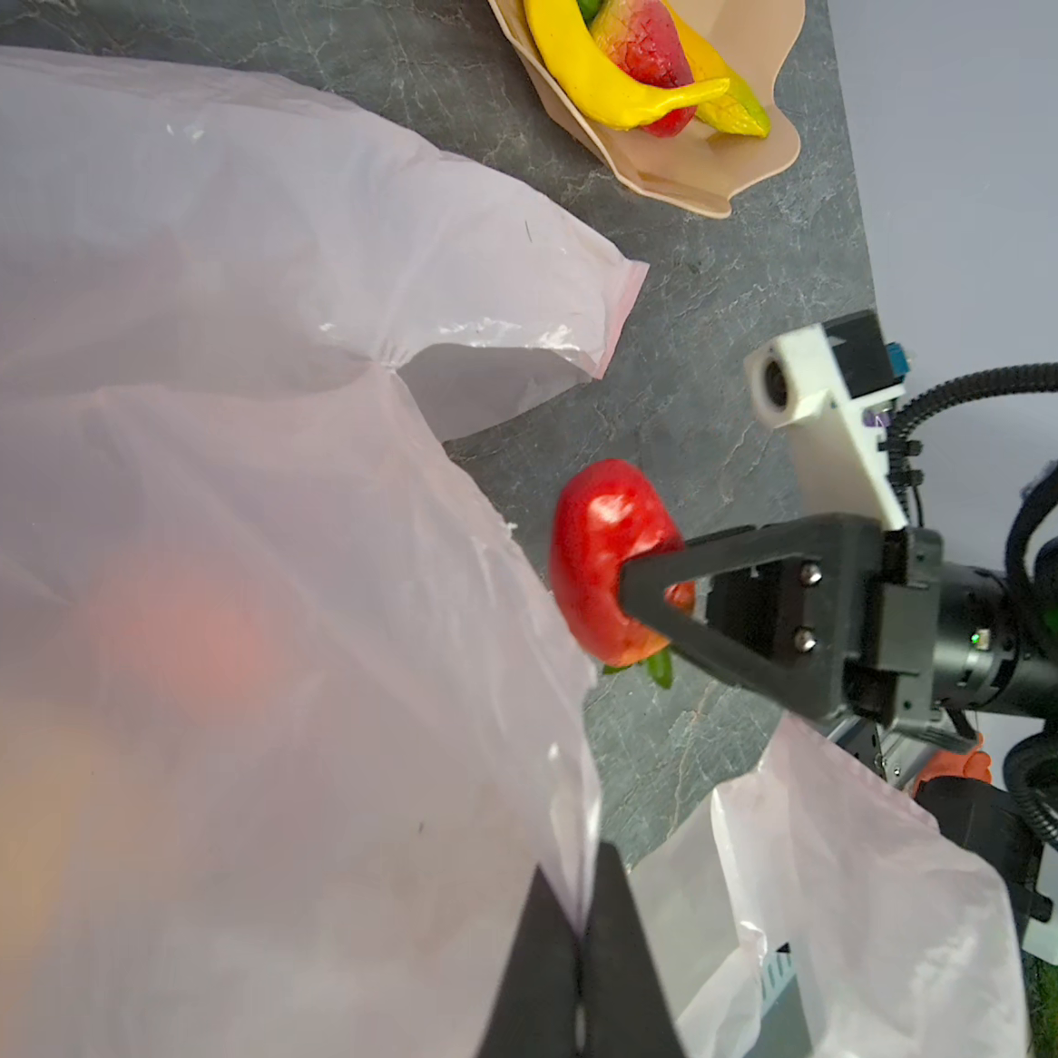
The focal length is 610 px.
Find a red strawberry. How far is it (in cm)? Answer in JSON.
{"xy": [612, 566], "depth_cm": 19.8}
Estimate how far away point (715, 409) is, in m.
0.43
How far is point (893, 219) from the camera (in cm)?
57.1
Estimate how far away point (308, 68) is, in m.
0.27
